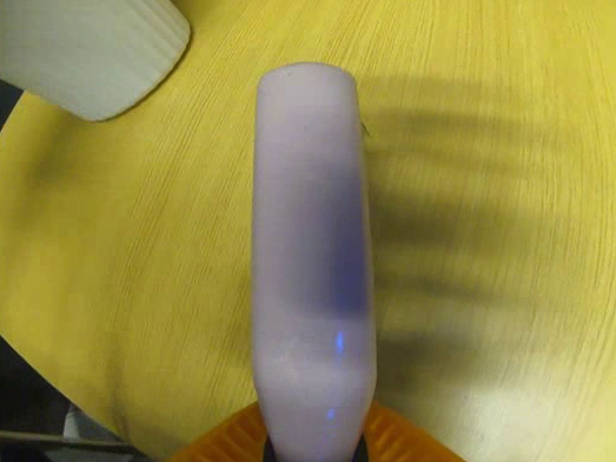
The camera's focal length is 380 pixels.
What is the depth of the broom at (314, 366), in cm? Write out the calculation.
Real span ≈ 3.2 cm
Endpoints: (252, 368), (376, 365)
Span in pixels = √((376 - 252)² + (368 - 365)²) = 124 px
Depth = focal length · real span / span in pixels = 380 · 3.2 / 124 = 9.8 cm
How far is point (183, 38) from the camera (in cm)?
21.8
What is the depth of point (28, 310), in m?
0.246
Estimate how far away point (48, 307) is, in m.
0.234
